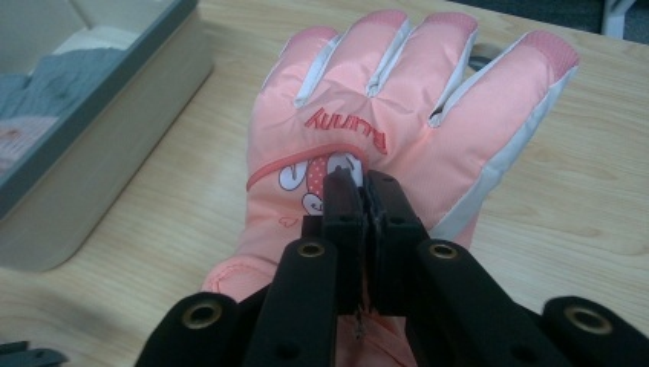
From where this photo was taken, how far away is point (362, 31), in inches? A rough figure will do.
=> 6 inches
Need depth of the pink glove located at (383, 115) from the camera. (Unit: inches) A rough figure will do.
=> 5 inches
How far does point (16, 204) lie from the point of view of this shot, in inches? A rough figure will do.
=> 7 inches
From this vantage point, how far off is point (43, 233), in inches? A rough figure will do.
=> 9 inches
